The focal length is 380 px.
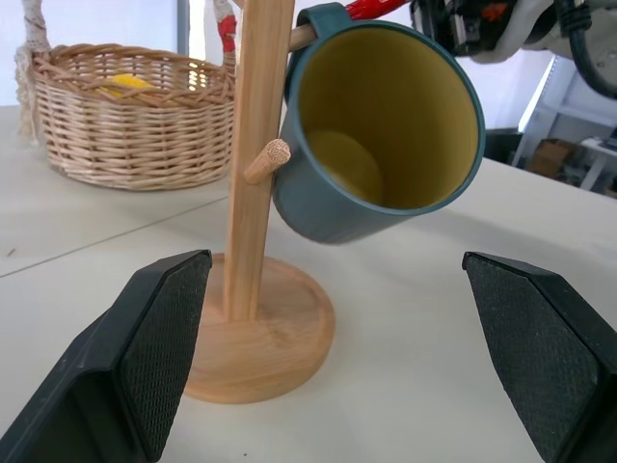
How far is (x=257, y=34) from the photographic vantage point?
6.19 inches

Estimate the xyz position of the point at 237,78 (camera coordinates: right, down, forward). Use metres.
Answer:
(-0.031, -0.069, 0.168)

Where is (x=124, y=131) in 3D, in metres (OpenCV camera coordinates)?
(-0.168, -0.093, 0.346)

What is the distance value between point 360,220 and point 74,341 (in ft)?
0.367

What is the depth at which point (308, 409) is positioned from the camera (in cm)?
20.8

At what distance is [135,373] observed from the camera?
0.061 meters

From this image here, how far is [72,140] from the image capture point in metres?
0.358

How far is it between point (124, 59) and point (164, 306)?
48.4 cm

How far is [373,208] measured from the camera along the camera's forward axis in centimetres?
13.9

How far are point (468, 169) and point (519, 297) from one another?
89 millimetres

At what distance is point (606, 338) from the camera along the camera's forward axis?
2.42 inches

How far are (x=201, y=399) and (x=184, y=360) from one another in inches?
5.49

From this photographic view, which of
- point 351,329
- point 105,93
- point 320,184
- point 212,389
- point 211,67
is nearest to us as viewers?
point 320,184

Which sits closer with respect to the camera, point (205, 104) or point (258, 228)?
point (258, 228)

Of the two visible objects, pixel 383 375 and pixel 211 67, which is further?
pixel 211 67

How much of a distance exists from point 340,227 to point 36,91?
376 mm

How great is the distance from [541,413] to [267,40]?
15.8 cm

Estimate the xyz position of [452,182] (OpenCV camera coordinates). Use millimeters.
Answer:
(61, -21, 160)

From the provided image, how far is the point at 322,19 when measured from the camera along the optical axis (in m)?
0.163

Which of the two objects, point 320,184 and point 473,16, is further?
point 473,16

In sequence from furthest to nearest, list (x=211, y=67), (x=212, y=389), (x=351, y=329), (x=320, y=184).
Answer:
1. (x=211, y=67)
2. (x=351, y=329)
3. (x=212, y=389)
4. (x=320, y=184)

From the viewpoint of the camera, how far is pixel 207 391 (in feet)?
0.665

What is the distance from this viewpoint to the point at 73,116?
0.346 m
